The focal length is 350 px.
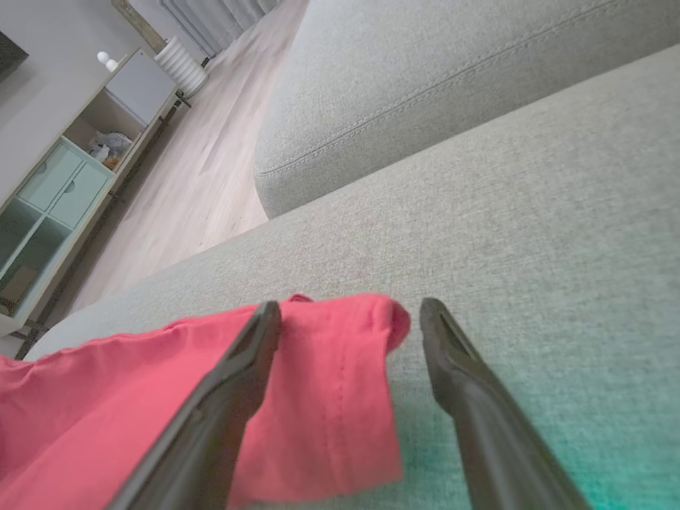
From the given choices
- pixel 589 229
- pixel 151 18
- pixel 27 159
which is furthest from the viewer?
pixel 151 18

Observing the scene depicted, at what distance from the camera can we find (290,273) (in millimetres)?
197

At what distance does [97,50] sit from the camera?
2519 millimetres

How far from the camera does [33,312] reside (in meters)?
1.634

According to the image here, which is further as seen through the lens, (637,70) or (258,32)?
(258,32)

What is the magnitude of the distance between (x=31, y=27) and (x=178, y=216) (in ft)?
6.105

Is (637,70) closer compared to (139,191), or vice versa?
(637,70)

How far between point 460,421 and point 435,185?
0.418 ft

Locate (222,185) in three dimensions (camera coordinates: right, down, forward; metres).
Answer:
(-0.471, -0.279, 1.439)

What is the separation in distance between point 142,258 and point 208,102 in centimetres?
140.4

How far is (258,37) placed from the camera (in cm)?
265.8

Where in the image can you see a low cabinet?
(33,204)

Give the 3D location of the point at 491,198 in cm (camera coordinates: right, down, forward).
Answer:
(6.4, -2.4, 14.8)

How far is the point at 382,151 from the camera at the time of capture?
34.7cm

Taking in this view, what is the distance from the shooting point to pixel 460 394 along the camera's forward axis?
73 millimetres

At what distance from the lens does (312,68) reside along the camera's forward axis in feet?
1.410

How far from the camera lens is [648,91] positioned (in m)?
0.143

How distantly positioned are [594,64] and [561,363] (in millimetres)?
269
